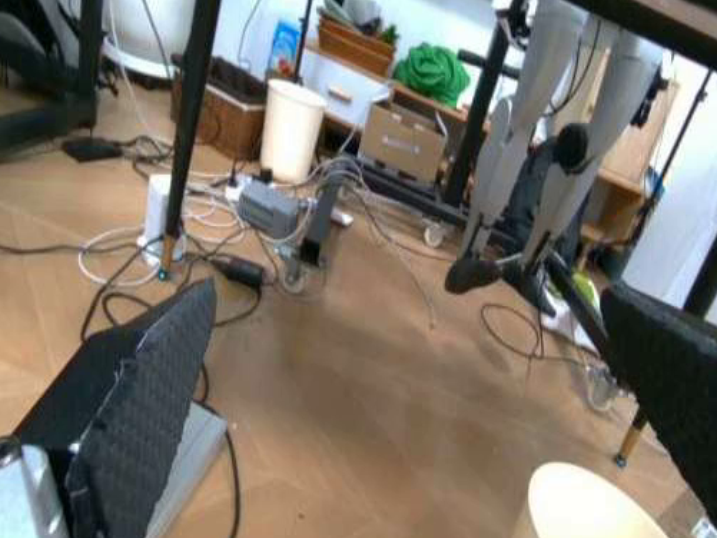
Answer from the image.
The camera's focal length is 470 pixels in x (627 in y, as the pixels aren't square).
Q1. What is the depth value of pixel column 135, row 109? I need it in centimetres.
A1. 199.1 centimetres

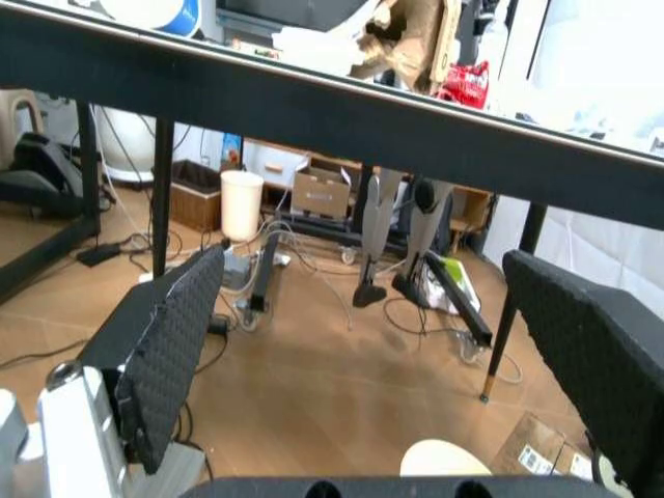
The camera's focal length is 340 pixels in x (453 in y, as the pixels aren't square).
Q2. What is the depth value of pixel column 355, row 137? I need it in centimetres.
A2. 26.7 centimetres

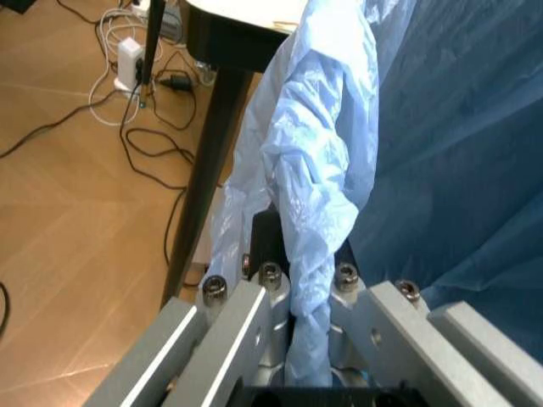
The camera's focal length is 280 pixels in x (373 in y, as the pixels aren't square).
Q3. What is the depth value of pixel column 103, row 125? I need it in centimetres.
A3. 103.5 centimetres

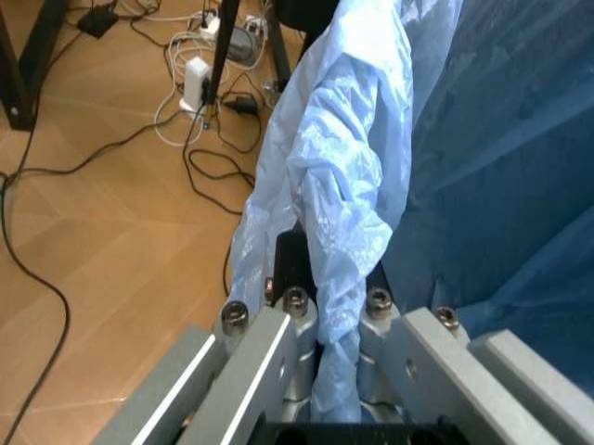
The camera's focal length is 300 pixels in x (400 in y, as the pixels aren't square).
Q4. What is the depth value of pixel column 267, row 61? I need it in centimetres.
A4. 155.8 centimetres

